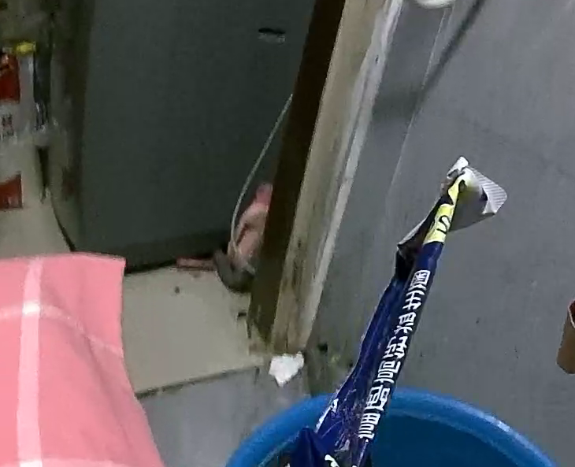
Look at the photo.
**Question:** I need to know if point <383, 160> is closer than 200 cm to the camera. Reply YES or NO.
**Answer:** YES.

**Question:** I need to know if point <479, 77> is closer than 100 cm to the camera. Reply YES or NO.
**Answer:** YES.

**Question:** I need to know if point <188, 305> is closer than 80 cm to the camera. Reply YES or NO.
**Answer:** NO.

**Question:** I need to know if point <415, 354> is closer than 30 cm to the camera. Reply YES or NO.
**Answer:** NO.

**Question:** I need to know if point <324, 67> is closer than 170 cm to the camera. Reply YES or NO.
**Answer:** YES.

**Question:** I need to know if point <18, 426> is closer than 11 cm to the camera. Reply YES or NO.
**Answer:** NO.

